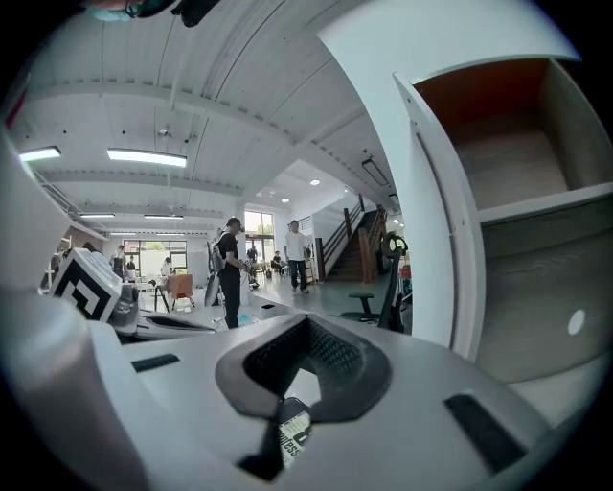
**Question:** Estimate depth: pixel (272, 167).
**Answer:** About 2343 mm.

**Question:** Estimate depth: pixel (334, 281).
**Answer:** About 3702 mm.

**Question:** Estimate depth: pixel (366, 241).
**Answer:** About 3019 mm.

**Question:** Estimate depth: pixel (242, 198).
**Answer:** About 3220 mm.

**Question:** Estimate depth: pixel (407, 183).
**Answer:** About 242 mm.

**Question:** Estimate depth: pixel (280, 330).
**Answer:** About 77 mm.

